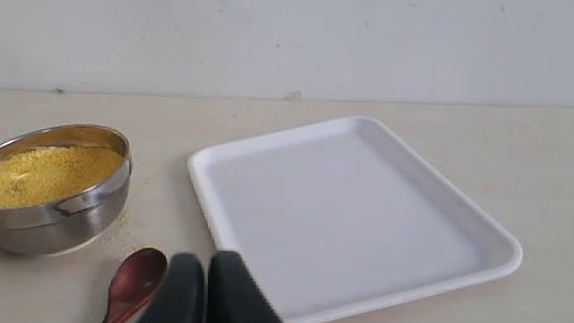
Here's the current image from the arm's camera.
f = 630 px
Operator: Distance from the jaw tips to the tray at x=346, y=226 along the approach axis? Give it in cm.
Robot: 33.2cm
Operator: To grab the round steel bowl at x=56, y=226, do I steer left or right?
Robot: left
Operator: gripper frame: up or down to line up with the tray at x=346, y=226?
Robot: down
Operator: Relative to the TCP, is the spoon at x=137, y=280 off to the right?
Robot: no
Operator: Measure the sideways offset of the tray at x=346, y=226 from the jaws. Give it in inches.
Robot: right 4.4in
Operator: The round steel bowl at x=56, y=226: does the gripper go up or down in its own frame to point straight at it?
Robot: down
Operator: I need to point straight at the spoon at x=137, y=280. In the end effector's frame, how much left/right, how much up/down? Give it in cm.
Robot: left 4.9cm / down 19.2cm
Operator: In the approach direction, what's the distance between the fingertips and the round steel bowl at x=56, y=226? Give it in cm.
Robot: 30.9cm
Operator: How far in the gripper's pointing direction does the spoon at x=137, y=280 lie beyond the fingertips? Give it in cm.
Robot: 29.1cm
